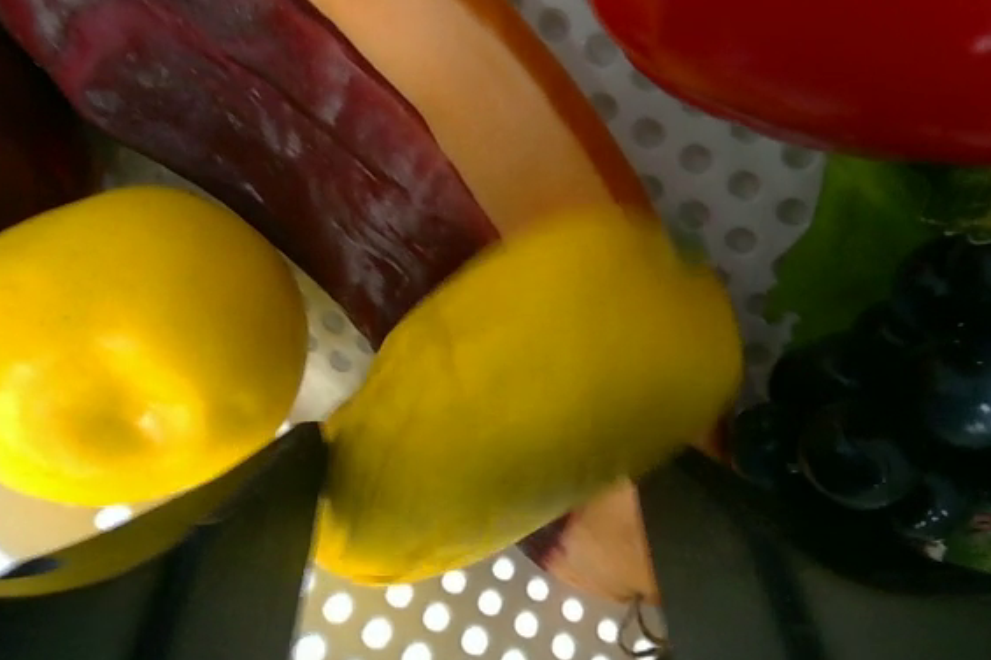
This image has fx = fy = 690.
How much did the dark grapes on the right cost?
I can't tell their price from the photo.
What's the fingertip-to-target distance if the target is the point at (830, 28)?
0.105 m
By how much, and which way, is the lemon at (111, 344) off to the side of the gripper?
0.069 m to the left
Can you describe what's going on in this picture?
A dark two-fingered gripper is around a yellow lemon-like fruit above a pale surface full of holes, with another yellow fruit, a dark reddish wrinkled item, a shiny red object and a bunch of dark grapes nearby.
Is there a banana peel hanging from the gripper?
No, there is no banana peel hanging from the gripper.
